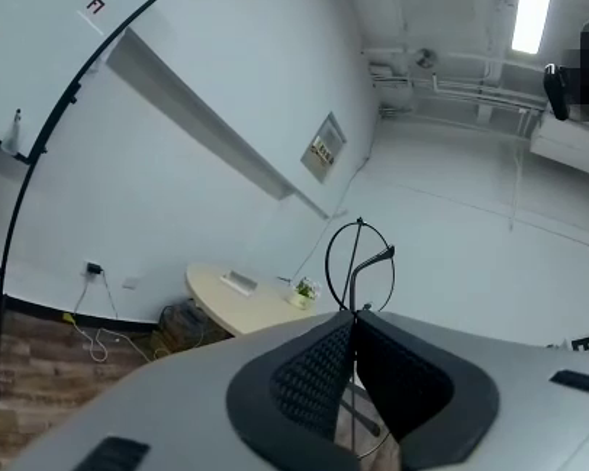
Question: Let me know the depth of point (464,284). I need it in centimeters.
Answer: 163.8cm

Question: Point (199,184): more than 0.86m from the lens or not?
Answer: Yep

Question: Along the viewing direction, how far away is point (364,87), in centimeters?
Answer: 197.1cm

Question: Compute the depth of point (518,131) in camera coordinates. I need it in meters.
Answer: 1.388m

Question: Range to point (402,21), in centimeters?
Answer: 121.0cm

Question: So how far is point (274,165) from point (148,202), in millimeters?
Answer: 871mm

